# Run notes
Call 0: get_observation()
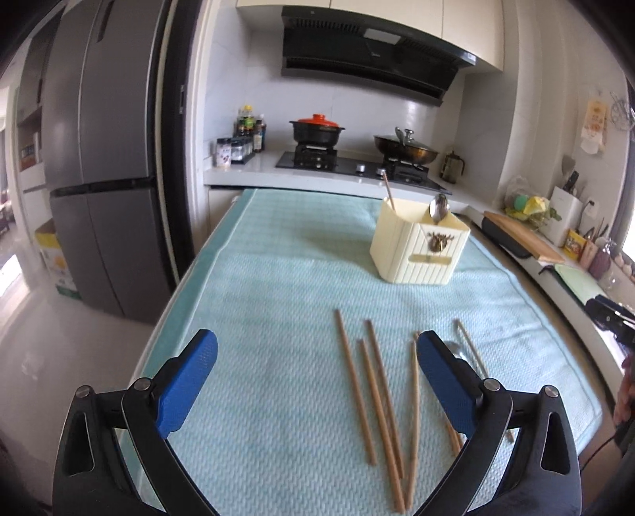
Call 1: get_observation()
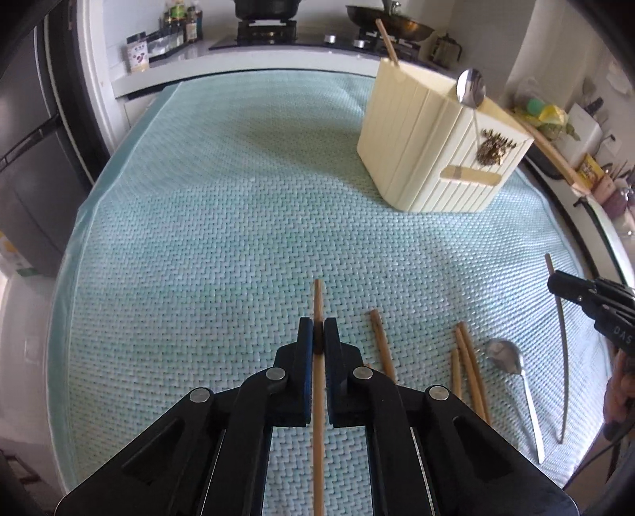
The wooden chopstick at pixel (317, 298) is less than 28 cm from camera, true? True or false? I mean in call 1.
True

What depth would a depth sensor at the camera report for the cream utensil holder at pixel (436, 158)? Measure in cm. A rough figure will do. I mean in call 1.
16 cm

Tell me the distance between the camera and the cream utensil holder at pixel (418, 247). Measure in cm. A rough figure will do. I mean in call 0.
40 cm

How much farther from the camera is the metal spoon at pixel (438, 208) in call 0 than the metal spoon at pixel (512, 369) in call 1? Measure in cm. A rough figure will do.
32 cm

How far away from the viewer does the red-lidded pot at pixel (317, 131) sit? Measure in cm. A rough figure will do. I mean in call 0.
91 cm

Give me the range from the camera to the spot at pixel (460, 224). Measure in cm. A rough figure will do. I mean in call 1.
23 cm

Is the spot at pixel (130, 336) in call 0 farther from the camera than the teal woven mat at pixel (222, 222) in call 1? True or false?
True

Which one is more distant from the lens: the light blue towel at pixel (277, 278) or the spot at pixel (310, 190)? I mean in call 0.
The spot at pixel (310, 190)

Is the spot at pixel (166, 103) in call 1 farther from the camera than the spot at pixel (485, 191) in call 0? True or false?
False

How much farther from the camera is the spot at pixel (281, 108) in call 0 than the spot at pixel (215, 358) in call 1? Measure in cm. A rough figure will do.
98 cm

